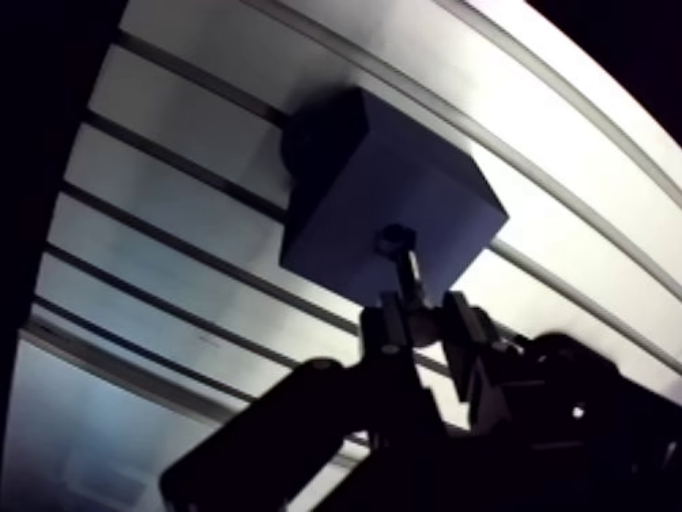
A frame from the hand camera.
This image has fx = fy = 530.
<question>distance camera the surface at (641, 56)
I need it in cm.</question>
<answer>24.6 centimeters</answer>
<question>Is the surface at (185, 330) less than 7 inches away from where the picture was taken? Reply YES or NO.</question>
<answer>NO</answer>
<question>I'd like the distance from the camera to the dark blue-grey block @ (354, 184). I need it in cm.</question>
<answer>21.2 centimeters</answer>
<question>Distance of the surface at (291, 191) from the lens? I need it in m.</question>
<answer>0.277 meters</answer>
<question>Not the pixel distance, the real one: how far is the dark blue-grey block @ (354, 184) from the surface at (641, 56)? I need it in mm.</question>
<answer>189 millimeters</answer>
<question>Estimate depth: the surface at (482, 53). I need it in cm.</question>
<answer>24.9 centimeters</answer>
